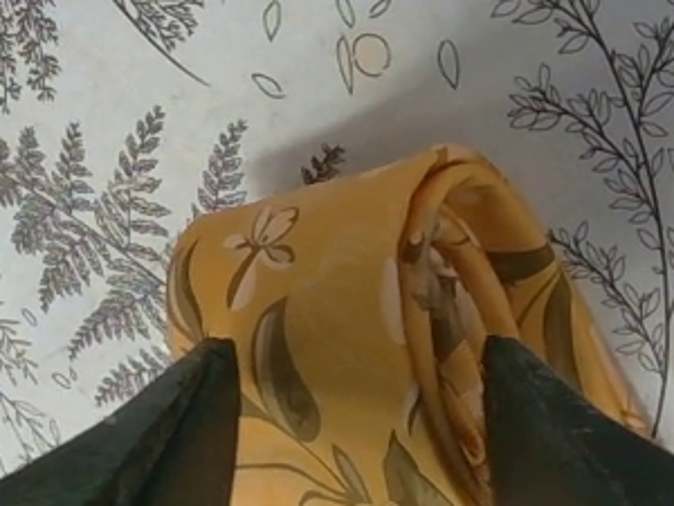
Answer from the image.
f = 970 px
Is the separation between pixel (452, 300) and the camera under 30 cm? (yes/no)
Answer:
Yes.
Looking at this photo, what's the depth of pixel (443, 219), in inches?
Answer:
Looks like 5.8 in.
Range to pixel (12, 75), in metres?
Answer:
It's 0.201 m away.
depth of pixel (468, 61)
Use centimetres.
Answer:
It's about 16.3 cm away.
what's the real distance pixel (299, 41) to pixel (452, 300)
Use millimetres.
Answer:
Straight line: 58 mm.
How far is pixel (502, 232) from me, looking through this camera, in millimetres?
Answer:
I'd estimate 162 mm.
